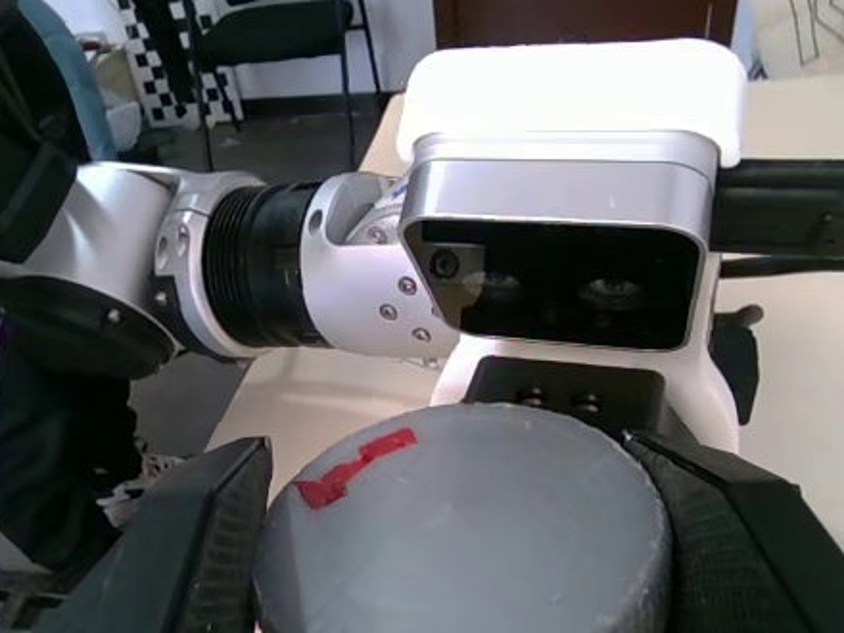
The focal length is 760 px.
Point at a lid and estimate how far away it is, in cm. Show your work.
Position in the image: (461, 584)
Opposite edges: (256, 575), (666, 575)
Span in pixels = 666 - 256 = 410 px
Actual span: about 4.5 cm
Depth = focal length * actual span / span in pixels = 760 * 4.5 / 410 = 8.3 cm
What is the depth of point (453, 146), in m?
0.113
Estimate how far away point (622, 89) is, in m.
0.107
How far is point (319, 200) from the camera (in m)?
0.237
